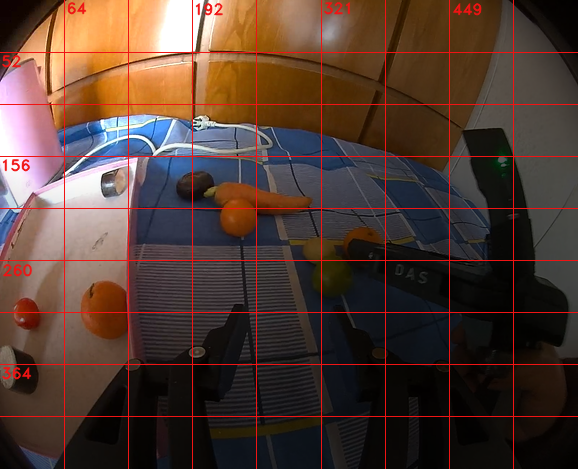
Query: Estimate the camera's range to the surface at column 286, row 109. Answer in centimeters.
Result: 39.7cm.
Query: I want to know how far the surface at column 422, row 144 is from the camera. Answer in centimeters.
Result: 51.2cm.
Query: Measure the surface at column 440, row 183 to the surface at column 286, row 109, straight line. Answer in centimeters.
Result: 41.3cm.
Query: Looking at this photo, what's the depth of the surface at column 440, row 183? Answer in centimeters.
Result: 44.7cm.
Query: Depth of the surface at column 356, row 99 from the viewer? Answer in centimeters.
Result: 39.5cm.
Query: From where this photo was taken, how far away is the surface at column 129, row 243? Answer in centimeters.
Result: 13.7cm.
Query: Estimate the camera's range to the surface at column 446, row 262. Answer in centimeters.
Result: 8.3cm.
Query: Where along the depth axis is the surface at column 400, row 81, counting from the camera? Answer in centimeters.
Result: 35.8cm.
